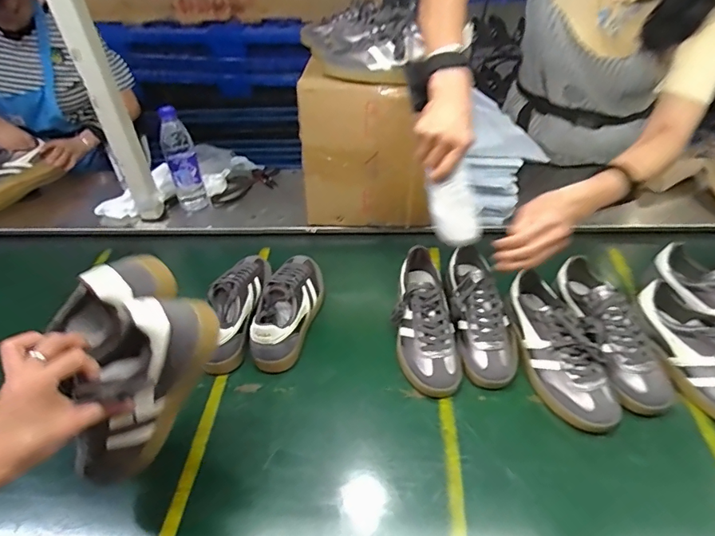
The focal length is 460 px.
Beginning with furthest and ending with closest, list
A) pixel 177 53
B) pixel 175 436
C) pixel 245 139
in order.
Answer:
pixel 245 139, pixel 177 53, pixel 175 436

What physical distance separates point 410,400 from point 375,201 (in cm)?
40.6

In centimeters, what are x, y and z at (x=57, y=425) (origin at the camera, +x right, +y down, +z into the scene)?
(-26.7, 14.1, 40.9)

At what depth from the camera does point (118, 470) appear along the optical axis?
0.50 m

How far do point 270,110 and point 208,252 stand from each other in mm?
967

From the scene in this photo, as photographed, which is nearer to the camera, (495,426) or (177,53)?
(495,426)

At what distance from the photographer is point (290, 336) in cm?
70.4

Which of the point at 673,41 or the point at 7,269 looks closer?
the point at 673,41

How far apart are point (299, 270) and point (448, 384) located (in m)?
0.32

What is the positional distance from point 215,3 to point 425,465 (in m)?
1.69

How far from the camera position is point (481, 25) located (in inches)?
85.06

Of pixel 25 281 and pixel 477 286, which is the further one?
pixel 25 281

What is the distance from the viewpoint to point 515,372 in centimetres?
67.9

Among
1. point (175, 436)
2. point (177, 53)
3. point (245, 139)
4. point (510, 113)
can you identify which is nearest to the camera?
point (175, 436)

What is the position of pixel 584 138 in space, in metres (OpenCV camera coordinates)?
(0.494, -0.282, 0.998)

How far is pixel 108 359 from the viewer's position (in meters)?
0.48

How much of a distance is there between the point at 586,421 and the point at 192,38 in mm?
1627

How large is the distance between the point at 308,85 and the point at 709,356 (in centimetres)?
74.4

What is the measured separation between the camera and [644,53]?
76.8cm

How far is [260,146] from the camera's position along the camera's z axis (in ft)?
6.28

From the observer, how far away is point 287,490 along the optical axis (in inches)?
23.29

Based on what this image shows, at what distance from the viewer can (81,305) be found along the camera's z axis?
19.52 inches

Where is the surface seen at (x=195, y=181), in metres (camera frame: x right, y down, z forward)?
(-0.344, -0.183, 0.971)
